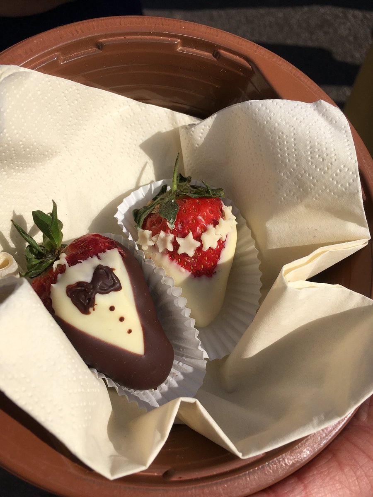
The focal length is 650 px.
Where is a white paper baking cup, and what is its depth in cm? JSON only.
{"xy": [236, 285], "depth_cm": 24.2}
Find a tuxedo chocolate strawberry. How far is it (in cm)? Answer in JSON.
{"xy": [100, 303], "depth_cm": 19.5}
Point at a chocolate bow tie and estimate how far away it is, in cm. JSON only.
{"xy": [93, 288], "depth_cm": 19.5}
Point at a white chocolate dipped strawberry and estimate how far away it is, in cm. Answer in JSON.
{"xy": [191, 241], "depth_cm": 21.7}
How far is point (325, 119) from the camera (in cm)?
21.0
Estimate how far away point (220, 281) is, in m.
0.226
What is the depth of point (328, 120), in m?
0.210
